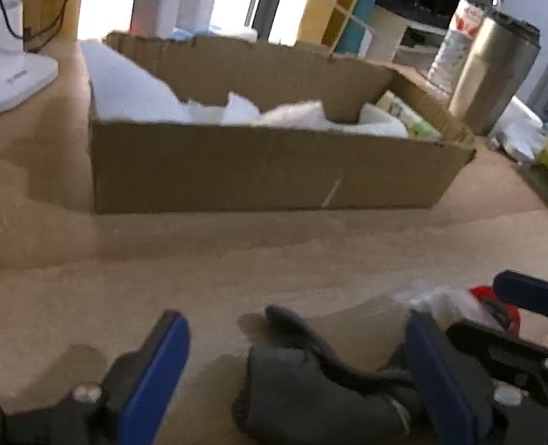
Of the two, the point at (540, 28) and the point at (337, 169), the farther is the point at (540, 28).
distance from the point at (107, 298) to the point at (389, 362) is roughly one hundred forty-five millimetres
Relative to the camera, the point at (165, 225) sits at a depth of two hundred sixteen millimetres.
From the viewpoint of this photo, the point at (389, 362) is one hundred eighty millimetres away.
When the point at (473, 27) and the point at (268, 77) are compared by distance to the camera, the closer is the point at (268, 77).
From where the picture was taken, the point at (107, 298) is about one hundred seventy-two millimetres away.
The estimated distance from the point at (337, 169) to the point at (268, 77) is one hundred twenty millimetres.
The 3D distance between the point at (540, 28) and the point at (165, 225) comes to two thousand three hundred four millimetres.
